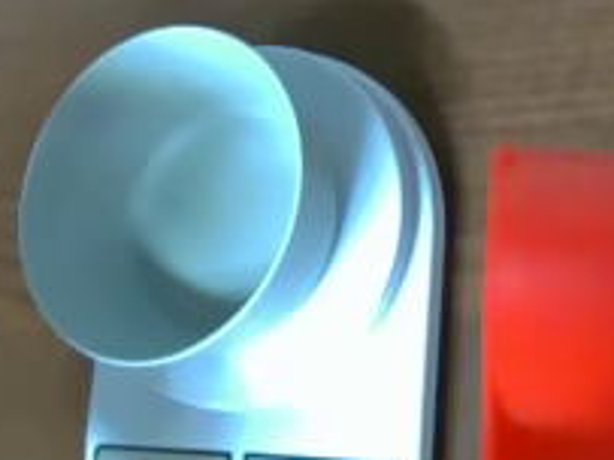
- Would you say pixel x=62, y=228 sits under 50 cm away from the camera?
- Yes
- More than 20 cm between the camera and pixel x=464, y=231?
- Yes
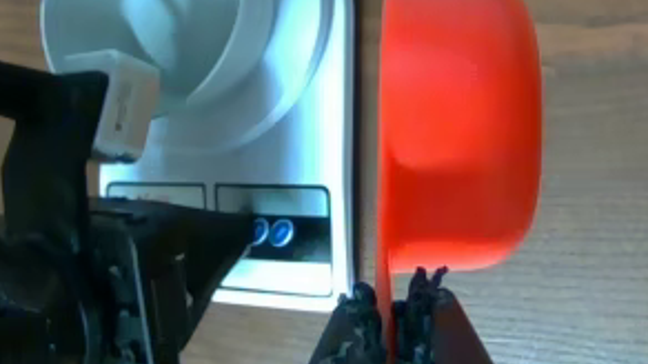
- Would you say pixel x=591, y=274 sits under 15 cm away from the camera?
- No
- More than 60 cm between the camera and pixel x=280, y=331?
- No
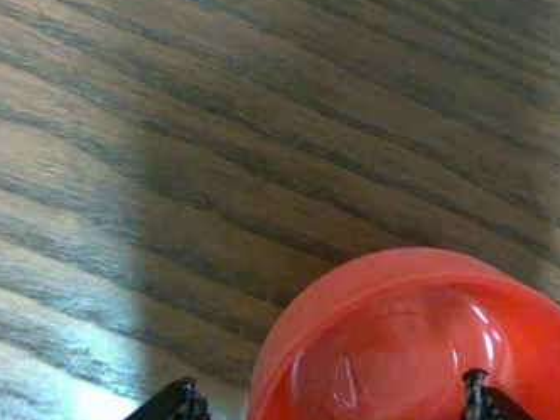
- Would you say pixel x=350, y=174 sits under 30 cm away from the camera?
- Yes
- More than 6.6 cm between the camera and pixel x=36, y=162?
- Yes
